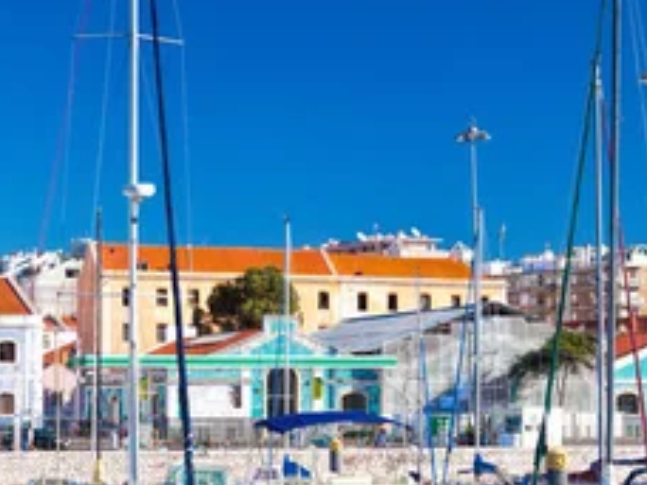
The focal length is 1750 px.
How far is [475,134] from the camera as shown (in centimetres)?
6650

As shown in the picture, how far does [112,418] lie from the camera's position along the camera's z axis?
78181 mm

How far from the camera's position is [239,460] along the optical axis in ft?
229

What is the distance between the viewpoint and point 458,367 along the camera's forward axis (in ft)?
260

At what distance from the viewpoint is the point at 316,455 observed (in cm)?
6826

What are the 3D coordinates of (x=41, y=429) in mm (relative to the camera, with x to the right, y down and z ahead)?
(-12382, 8199, 76032)

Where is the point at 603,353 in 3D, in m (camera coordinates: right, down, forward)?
(6.88, 2.74, 43.37)

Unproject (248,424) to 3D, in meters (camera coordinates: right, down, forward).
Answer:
(-3.32, 8.02, 76.93)

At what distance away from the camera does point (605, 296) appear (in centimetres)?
4382

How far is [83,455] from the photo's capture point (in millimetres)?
66822

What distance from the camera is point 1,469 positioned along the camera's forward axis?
214ft

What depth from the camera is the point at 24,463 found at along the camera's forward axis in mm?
65838
